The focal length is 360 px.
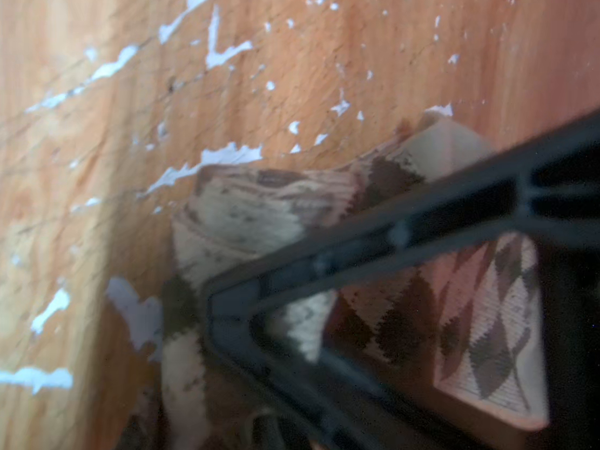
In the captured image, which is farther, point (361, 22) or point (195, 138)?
point (361, 22)

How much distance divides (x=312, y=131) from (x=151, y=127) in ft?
0.185

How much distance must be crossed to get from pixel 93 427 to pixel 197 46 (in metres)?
0.099

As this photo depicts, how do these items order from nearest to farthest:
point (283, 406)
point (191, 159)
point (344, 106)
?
point (283, 406), point (191, 159), point (344, 106)

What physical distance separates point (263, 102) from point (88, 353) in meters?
0.082

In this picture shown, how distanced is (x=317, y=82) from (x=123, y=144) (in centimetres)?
6.9

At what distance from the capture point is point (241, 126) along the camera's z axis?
10.6 centimetres

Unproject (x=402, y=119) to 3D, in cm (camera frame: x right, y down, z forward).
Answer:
(3.8, -4.0, 15.6)

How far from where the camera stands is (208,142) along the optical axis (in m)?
0.099

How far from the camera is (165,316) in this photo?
8.6 cm

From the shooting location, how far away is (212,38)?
0.096 meters

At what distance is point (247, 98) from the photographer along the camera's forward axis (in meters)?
0.106

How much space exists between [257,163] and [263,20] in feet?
0.133

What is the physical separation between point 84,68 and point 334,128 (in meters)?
0.084

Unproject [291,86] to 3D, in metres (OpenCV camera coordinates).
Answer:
(-0.004, -0.042, 0.117)

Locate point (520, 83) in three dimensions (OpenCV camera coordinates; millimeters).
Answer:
(109, -69, 216)

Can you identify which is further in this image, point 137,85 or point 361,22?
point 361,22

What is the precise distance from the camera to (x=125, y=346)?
9.1cm

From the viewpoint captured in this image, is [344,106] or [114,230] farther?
[344,106]

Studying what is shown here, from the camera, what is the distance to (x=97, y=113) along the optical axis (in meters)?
0.078

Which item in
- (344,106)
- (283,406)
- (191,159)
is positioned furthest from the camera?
(344,106)

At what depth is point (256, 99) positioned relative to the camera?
0.108 metres

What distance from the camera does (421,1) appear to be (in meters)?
0.155
